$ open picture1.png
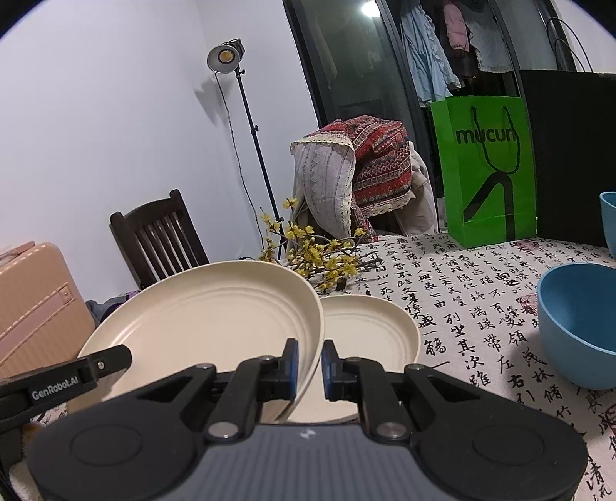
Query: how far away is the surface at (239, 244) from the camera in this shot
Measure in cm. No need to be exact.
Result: Estimated at 169 centimetres.
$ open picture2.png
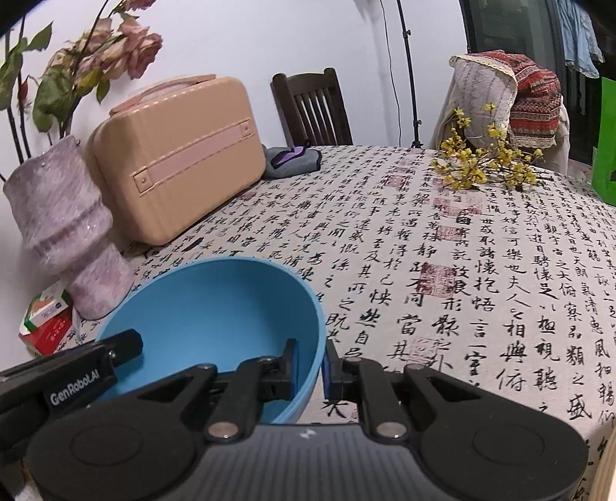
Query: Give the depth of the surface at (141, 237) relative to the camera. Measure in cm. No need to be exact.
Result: Roughly 40 centimetres.
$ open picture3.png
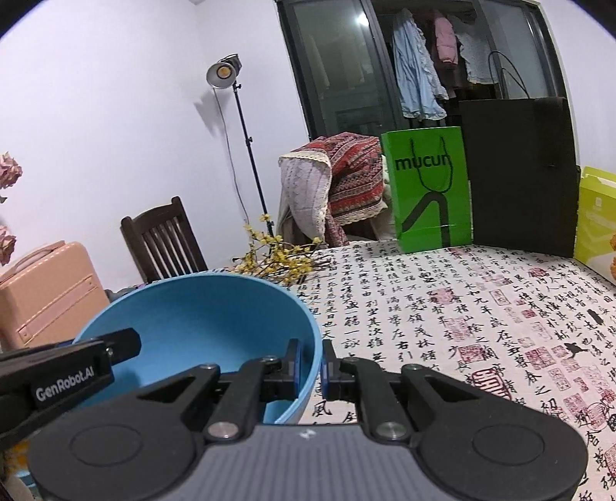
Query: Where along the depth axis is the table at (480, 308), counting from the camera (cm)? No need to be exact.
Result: I'd estimate 38 centimetres.
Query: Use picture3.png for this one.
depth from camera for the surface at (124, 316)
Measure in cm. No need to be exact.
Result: Estimated at 16 centimetres.
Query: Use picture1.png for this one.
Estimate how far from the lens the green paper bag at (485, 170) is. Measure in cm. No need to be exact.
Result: Depth: 40 centimetres.
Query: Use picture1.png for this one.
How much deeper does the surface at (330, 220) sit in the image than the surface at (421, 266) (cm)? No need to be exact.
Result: The surface at (330, 220) sits 49 centimetres further back.
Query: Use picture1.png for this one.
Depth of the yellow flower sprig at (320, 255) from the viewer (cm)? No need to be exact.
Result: Approximately 45 centimetres.
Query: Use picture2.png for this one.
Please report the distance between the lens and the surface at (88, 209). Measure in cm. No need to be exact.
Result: 27 centimetres.
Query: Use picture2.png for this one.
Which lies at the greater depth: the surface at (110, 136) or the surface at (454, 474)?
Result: The more distant is the surface at (110, 136).
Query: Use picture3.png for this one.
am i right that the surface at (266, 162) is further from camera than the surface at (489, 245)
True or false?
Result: true
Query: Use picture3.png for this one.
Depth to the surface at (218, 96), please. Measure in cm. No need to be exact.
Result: Maybe 154 centimetres.
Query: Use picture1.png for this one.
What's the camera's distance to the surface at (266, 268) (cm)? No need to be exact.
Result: Roughly 21 centimetres from the viewpoint.
